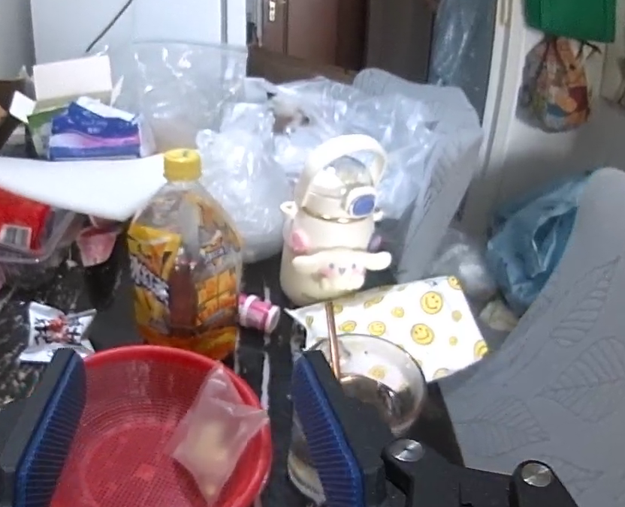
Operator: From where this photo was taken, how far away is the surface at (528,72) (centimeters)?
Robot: 171.7 centimeters.
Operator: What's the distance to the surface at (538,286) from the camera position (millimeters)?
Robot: 1473 millimeters.
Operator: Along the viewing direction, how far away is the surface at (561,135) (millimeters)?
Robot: 1795 millimeters.
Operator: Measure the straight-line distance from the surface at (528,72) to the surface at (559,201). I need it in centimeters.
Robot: 61.9 centimeters.
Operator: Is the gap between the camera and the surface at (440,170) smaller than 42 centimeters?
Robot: No.
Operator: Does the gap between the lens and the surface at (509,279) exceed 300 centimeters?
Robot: No.
